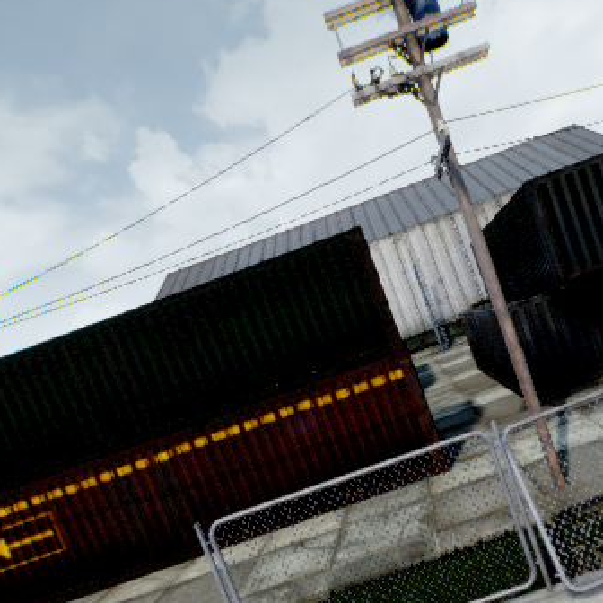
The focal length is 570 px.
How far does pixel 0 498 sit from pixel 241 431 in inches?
236

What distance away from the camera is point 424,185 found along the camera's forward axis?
62.3 meters

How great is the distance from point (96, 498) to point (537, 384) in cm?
1225

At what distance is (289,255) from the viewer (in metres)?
13.5

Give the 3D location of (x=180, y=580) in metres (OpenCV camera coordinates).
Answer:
(-2.60, 6.11, 12.39)

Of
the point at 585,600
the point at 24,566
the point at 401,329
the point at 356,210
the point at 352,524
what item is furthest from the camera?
the point at 356,210

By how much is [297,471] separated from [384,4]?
9.56 m

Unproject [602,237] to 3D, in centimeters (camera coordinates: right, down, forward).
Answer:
(798, -168, 1450)

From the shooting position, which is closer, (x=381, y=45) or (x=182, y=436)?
(x=381, y=45)

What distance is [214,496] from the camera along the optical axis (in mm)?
13661

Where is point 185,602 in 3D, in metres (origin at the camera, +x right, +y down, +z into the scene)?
(-2.20, 5.82, 10.90)

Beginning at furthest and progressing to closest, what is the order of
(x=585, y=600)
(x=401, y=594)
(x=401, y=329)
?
(x=401, y=329), (x=401, y=594), (x=585, y=600)

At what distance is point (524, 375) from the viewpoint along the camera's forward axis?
9.19 meters

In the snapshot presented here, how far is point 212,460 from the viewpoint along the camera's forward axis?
1370cm

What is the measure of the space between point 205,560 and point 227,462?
2.30m

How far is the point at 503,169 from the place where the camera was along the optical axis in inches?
2245

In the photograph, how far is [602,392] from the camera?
6509 millimetres

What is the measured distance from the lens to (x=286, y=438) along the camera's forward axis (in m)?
13.4

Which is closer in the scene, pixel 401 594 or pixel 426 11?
pixel 401 594

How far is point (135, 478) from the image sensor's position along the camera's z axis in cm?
1399

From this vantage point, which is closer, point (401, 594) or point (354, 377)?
point (401, 594)

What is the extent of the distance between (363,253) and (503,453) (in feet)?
24.3

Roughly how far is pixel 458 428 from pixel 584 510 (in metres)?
8.54
